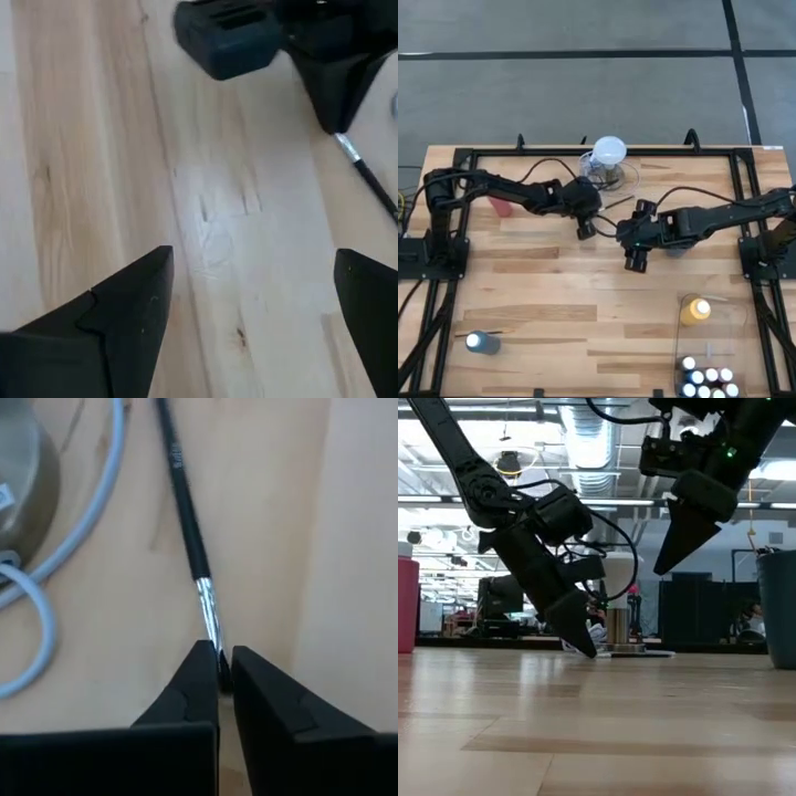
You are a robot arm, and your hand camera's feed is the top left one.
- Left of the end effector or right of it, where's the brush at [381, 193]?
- From what I can see, right.
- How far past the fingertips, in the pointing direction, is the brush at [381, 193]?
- Roughly 13.9 cm ahead of the tips.
